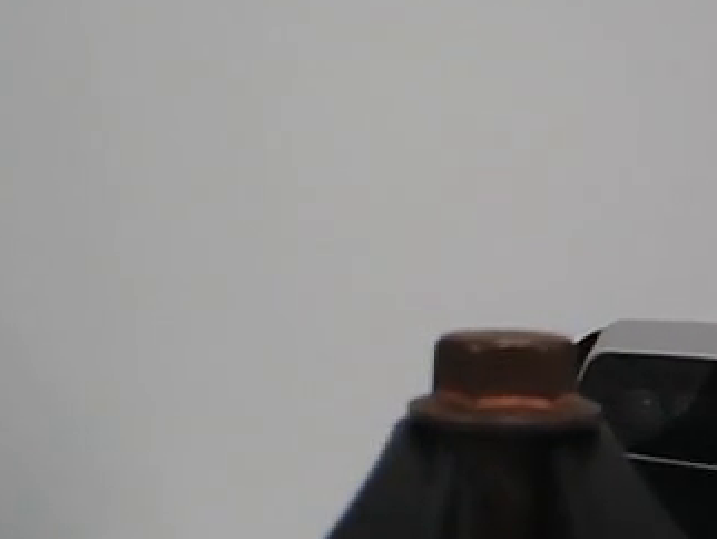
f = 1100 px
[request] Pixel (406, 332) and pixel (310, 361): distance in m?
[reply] The distance is about 0.068 metres.
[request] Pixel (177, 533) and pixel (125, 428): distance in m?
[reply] The distance is about 0.081 metres.
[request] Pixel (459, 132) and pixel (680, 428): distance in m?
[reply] The distance is about 0.474 metres.
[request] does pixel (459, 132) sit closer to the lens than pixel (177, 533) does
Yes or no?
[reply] Yes
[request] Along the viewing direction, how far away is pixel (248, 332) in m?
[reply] 0.742 metres from the camera.
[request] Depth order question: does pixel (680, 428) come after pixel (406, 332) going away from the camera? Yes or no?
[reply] No
